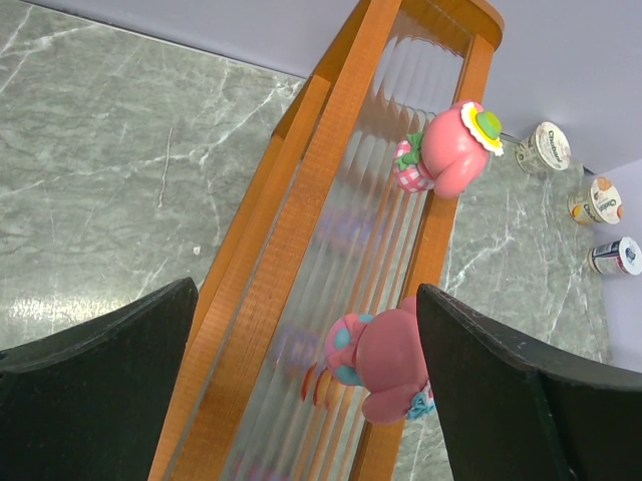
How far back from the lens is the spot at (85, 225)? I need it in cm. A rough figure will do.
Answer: 43 centimetres
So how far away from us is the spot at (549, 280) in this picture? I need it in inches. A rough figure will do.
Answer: 28 inches
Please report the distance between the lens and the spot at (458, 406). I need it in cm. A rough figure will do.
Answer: 10 centimetres
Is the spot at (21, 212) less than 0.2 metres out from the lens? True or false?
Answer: false
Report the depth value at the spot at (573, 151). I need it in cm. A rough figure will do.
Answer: 80 centimetres
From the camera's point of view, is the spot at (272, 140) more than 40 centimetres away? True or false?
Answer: true
